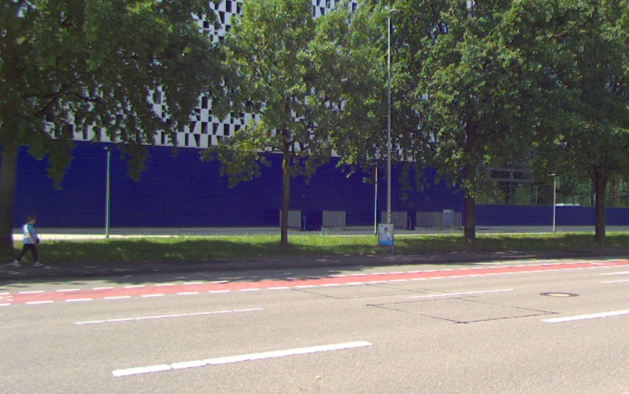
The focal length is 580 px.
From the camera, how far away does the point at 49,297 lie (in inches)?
450

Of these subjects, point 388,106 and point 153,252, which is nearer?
point 153,252

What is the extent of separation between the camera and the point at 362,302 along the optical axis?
10322 millimetres

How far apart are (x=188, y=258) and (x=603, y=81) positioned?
84.5 ft

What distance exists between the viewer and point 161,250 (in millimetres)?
21789

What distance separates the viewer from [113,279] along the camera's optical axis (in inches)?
576

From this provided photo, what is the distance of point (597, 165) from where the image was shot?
1240 inches

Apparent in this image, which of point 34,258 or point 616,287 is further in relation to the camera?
point 34,258

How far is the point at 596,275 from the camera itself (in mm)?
14907

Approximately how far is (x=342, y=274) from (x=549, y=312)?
730 cm

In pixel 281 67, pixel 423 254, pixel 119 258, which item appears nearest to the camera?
pixel 119 258

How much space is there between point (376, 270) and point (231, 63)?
327 inches

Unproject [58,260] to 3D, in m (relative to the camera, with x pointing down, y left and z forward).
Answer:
(1.90, 8.01, 18.73)

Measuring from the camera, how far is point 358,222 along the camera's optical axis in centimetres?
4174

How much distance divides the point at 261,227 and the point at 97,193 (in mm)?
9441

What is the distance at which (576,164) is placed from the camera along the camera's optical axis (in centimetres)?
3146

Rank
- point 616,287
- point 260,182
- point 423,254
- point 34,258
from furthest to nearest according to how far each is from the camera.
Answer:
point 260,182 > point 423,254 > point 34,258 > point 616,287

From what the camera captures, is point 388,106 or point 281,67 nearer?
point 281,67

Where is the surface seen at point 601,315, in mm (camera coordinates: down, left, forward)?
(1699, -4290, 8457)

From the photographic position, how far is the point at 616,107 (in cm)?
2967

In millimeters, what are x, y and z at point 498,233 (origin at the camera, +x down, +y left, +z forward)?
(2128, -11252, 35028)

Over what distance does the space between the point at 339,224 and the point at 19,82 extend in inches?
823

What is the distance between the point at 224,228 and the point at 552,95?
1869cm
